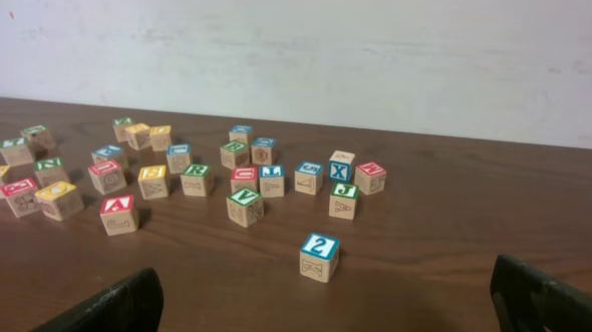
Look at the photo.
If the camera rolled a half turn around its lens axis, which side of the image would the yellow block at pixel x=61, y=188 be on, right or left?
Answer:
Right.
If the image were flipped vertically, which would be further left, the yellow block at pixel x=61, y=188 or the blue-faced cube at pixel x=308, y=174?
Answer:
The yellow block.
